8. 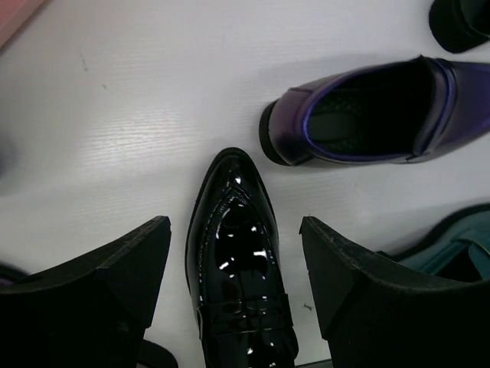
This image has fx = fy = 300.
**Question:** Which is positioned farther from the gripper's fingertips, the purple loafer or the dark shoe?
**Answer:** purple loafer

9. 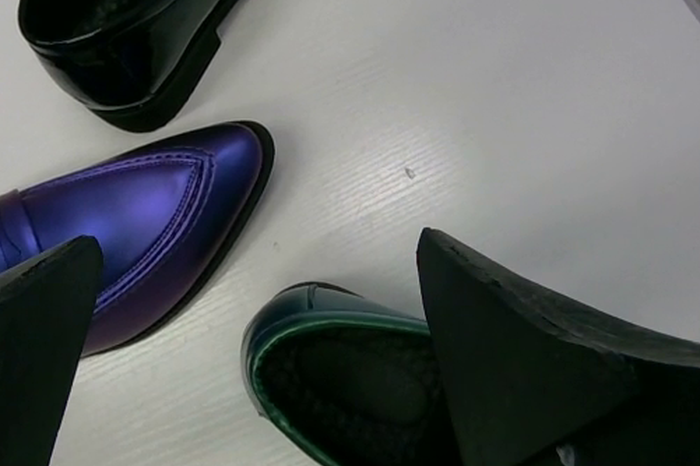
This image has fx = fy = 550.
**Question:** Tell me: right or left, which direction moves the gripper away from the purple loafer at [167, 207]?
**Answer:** right

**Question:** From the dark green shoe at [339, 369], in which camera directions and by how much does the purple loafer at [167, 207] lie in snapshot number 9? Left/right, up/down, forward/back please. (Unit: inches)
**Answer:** 3 left, 3 up, 1 forward

